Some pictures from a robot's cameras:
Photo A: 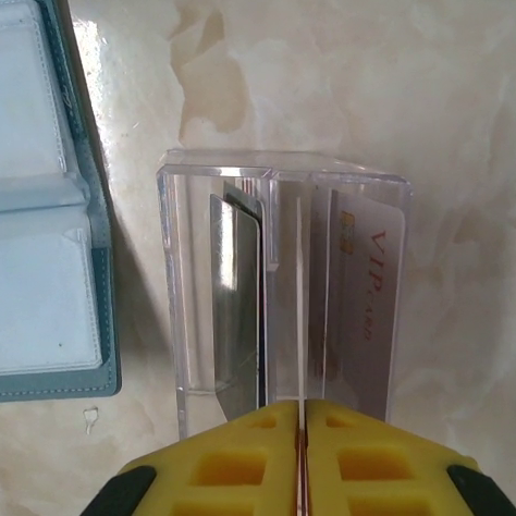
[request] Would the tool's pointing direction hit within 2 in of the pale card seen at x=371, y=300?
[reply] Yes
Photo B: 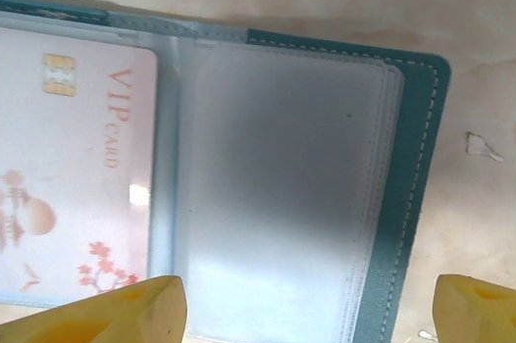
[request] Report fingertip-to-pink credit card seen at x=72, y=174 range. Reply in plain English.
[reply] The fingertips are 3 in from the pink credit card seen at x=72, y=174.
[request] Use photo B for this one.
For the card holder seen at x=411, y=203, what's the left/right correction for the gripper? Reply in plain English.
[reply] Close to 1 in to the right.
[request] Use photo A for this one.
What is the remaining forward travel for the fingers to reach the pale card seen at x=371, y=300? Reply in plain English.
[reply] 1 in from the fingertips.
